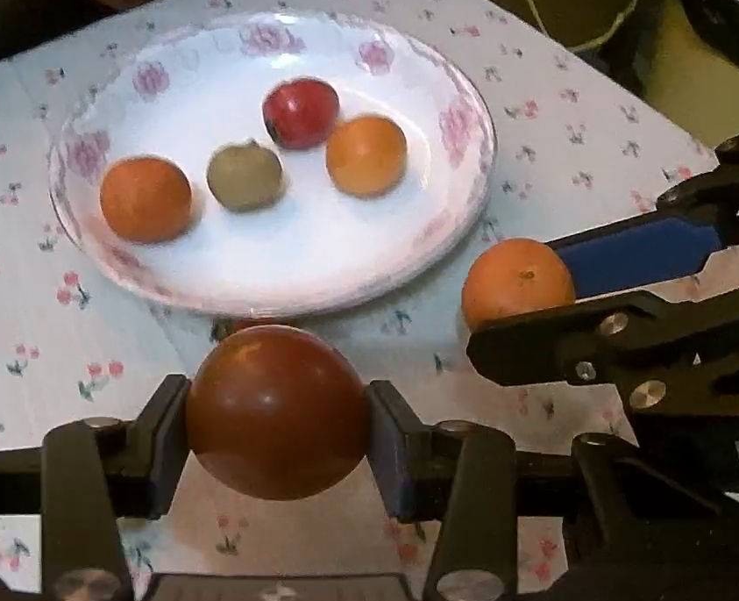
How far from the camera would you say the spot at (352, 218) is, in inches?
~10.3 inches
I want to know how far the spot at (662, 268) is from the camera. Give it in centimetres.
~15.7 centimetres
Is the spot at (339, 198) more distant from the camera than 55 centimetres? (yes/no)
no
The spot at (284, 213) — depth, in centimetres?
~26.1 centimetres
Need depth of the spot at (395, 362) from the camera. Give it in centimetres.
~22.9 centimetres
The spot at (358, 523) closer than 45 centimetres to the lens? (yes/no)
yes
